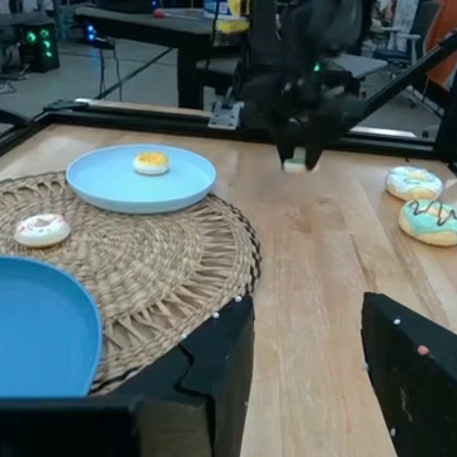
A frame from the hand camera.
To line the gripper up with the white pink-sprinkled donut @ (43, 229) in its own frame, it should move 22.8 centimeters to the left and 7.7 centimeters down.
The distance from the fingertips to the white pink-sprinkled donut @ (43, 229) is 36.9 centimeters.
